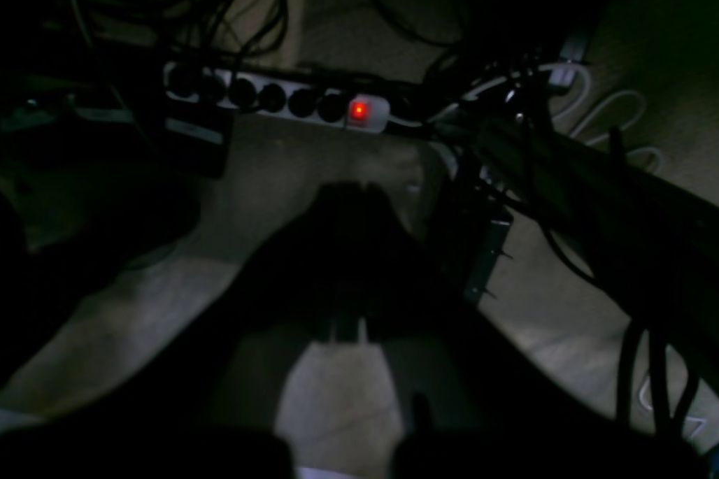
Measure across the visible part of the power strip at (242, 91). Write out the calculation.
Actual size ≈ 31.3 cm
Edges: (163, 78), (388, 117)
Size in pixels = sqrt((388 - 163)^2 + (117 - 78)^2) = 228 px
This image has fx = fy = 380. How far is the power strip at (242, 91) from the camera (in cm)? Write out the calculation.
Distance = focal length * actual size / size in pixels = 380 * 31.3 / 228 = 52.2 cm
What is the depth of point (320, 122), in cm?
52.7
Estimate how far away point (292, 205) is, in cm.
70.7
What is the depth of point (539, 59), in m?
0.511
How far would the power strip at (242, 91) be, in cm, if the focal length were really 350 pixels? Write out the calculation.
Distance = focal length * actual size / size in pixels = 350 * 31.3 / 228 = 48.0 cm
